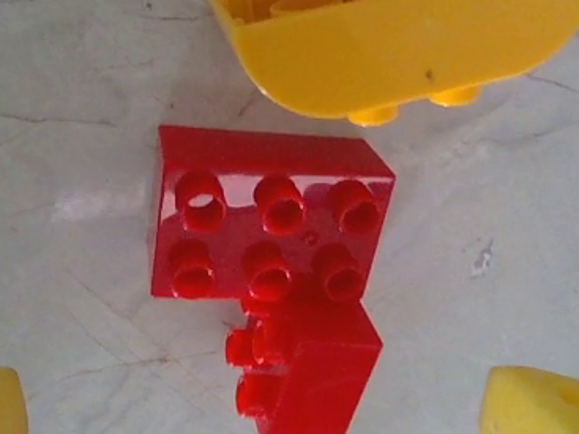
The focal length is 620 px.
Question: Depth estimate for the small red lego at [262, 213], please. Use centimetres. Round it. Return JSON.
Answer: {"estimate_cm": 12}

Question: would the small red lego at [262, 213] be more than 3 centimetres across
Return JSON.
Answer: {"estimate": true}

